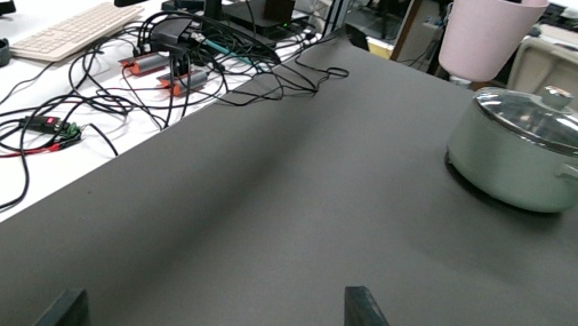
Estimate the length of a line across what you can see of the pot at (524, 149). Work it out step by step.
Actual size ≈ 20.7 cm
Opposite edges: (527, 94), (527, 208)
Size in pixels = 208 - 94 = 114 px
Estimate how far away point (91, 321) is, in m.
0.45
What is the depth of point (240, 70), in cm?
105.1
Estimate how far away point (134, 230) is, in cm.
56.7
